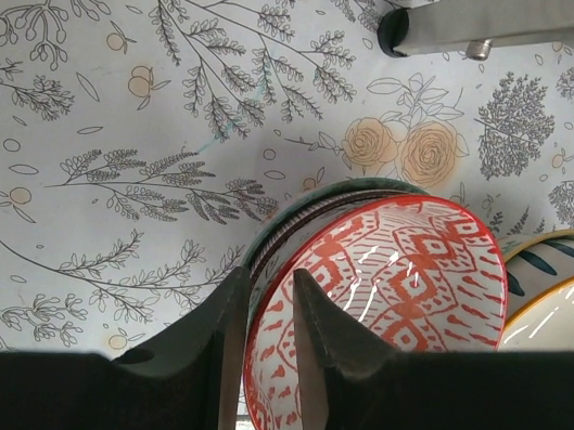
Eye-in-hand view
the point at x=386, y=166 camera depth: 23.9 cm
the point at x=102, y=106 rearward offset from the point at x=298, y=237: 3.6 cm
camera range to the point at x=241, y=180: 21.7 cm
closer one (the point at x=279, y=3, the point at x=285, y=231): The point at x=285, y=231
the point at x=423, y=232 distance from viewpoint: 17.9 cm
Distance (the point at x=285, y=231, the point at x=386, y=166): 10.3 cm
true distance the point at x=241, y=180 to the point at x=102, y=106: 7.3 cm
